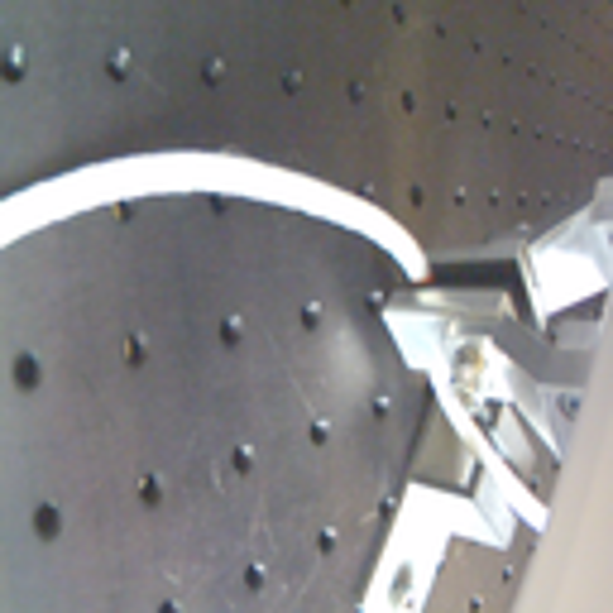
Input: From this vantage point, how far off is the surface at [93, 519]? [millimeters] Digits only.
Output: 102
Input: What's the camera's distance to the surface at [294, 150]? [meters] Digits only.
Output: 0.136
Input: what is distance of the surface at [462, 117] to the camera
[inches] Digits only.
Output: 7.3
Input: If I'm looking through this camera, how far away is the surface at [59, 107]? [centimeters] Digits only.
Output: 9.9
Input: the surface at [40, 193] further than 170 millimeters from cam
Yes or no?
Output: No
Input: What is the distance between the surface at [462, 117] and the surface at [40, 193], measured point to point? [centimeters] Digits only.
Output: 15.3
